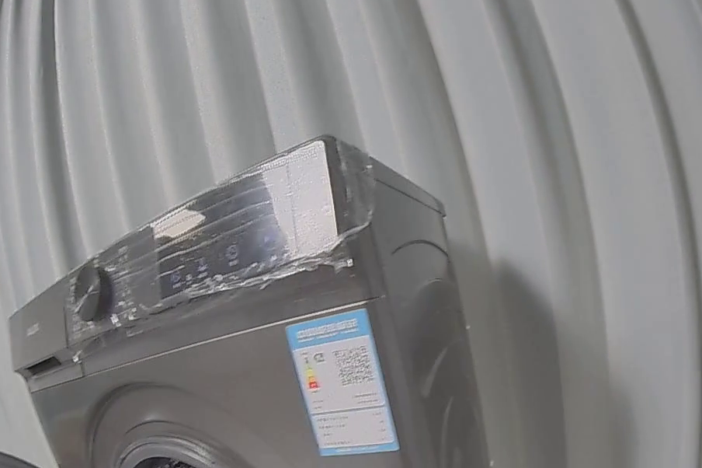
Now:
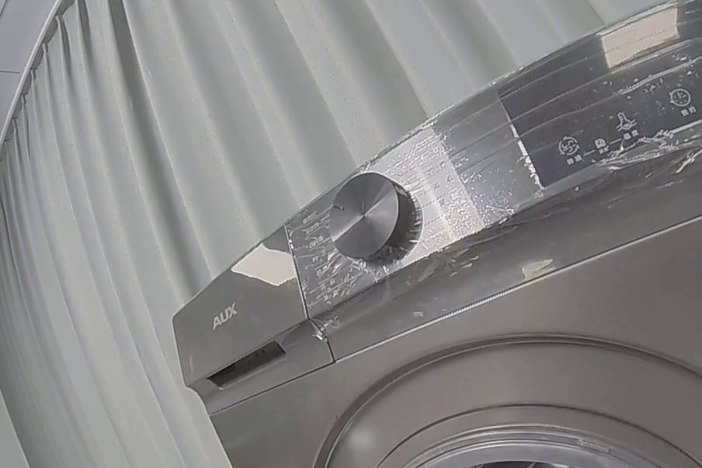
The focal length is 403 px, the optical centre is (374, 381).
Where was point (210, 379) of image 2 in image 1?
[26, 370]
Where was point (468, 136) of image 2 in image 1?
[136, 255]
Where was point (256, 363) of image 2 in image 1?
[47, 366]
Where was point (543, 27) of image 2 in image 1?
[377, 78]
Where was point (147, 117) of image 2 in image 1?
[53, 86]
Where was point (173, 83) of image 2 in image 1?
[78, 60]
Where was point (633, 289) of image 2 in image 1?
[210, 369]
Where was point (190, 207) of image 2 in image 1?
[73, 184]
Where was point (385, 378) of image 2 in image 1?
[109, 393]
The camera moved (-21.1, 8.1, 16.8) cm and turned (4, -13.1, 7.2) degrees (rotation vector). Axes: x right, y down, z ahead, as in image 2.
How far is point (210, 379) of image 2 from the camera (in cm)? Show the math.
Match in image 1: (26, 370)
Lens distortion: too large to triangulate
Depth by eye ≈ 41.8 cm
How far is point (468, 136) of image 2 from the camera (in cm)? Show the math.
Match in image 1: (136, 255)
Lens distortion: too large to triangulate
Depth by eye ≈ 22.4 cm
